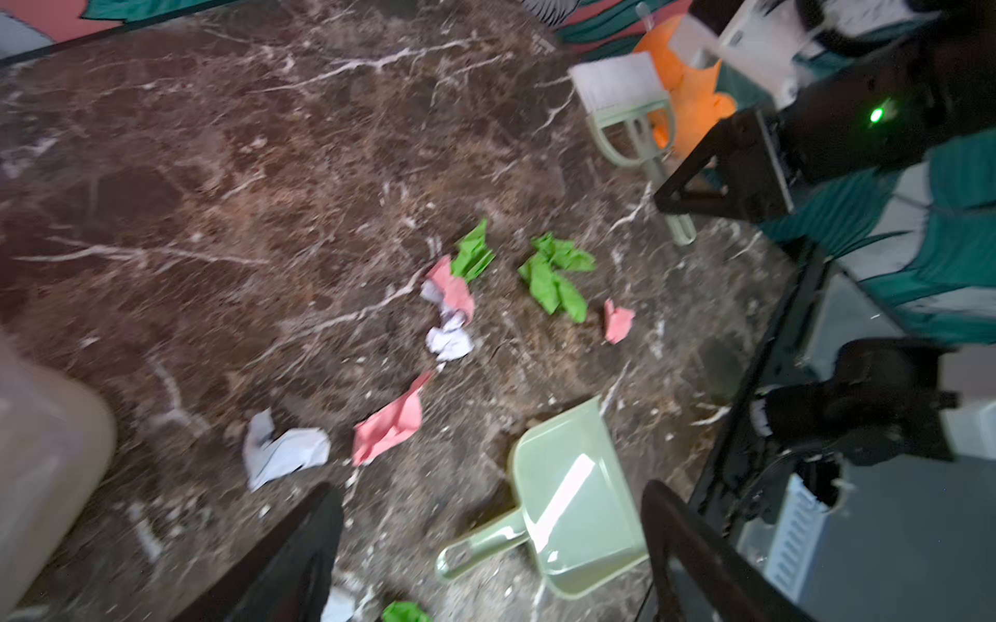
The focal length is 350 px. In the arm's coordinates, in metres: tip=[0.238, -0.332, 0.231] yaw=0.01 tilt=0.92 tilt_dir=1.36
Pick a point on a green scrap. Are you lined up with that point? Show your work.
Green scrap: at (475, 255)
Spot straight below the gripper: (408, 481)
Error right in the image ≈ 0.047 m
Error up in the image ≈ 0.193 m
Image right, in the arm's axes = (cos(yaw), sin(yaw)) = (cos(0.01), sin(0.01)) = (1.000, 0.010)
Image up, in the arm's axes = (-sin(yaw), cos(yaw)) = (-0.010, 1.000)
Move = error right · image right + error up · image up = 0.047 · (1.000, 0.010) + 0.193 · (-0.010, 1.000) = (0.045, 0.193) m
Goal = tip + move = (0.238, -0.332) + (0.045, 0.193) = (0.283, -0.139) m
Distance to move = √(0.045² + 0.193²) = 0.198 m
Lined up (within 0.02 m)? 0.198 ≥ 0.02, so no
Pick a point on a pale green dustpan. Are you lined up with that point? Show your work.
Pale green dustpan: at (576, 517)
Spot straight below the gripper: (408, 481)
Error right in the image ≈ 0.147 m
Error up in the image ≈ -0.028 m
Image right, in the arm's axes = (cos(yaw), sin(yaw)) = (cos(0.01), sin(0.01)) = (1.000, 0.010)
Image up, in the arm's axes = (-sin(yaw), cos(yaw)) = (-0.010, 1.000)
Move = error right · image right + error up · image up = 0.147 · (1.000, 0.010) + (-0.028) · (-0.010, 1.000) = (0.147, -0.027) m
Goal = tip + move = (0.238, -0.332) + (0.147, -0.027) = (0.385, -0.359) m
Distance to move = √(0.147² + (-0.027)²) = 0.149 m
Lined up (within 0.02 m)? 0.149 ≥ 0.02, so no
